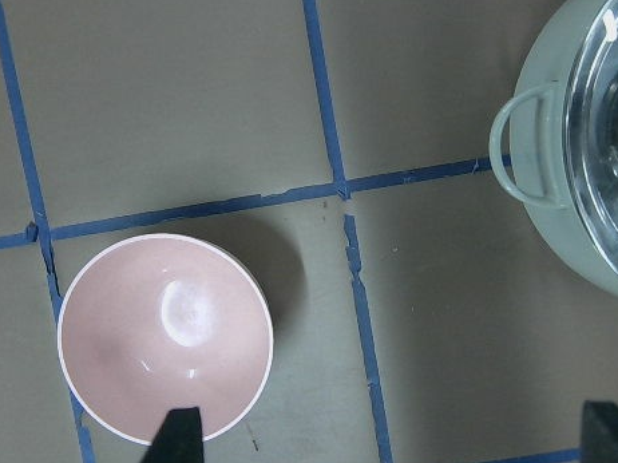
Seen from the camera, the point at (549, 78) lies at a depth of 35.8 centimeters.
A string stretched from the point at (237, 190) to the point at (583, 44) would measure 26.8 centimeters.
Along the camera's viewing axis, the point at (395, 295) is 48.4 centimeters out.
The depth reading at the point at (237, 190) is 48.3 centimeters.
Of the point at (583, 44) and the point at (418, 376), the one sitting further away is the point at (418, 376).
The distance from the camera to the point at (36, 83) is 48.5 centimeters.
